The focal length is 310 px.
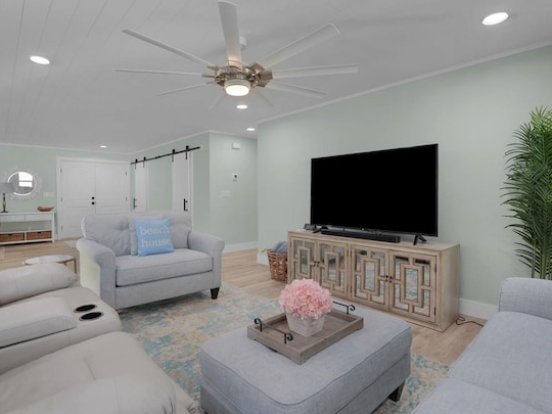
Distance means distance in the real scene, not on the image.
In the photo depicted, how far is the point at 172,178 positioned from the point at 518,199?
20.1 feet

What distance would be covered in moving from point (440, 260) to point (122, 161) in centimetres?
856

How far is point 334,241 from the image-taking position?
3475mm

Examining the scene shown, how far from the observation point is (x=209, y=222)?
587 cm

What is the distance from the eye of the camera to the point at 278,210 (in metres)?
4.83

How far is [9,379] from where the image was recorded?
116cm

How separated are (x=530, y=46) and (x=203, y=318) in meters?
3.65

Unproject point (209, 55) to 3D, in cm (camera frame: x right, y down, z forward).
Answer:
(-59, -133, 266)

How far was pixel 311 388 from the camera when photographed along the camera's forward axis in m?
1.25

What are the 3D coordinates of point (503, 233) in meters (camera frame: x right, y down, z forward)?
(2.00, 0.23, 2.88)

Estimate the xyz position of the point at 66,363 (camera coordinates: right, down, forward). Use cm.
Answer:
(-85, 63, 124)

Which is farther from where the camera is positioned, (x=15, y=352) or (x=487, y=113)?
(x=487, y=113)

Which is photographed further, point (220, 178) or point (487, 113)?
point (220, 178)

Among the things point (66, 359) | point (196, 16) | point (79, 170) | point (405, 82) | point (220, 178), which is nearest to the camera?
point (66, 359)

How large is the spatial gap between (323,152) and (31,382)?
370cm

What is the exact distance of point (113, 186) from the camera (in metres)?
8.64

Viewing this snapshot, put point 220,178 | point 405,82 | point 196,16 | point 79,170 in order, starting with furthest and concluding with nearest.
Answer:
point 79,170, point 220,178, point 405,82, point 196,16

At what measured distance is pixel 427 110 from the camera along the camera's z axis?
10.7 feet

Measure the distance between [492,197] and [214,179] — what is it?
4.31m

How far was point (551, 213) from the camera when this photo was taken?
7.93ft

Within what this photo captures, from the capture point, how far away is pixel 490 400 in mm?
1119

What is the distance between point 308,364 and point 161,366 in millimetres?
1215

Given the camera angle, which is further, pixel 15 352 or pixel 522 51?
pixel 522 51
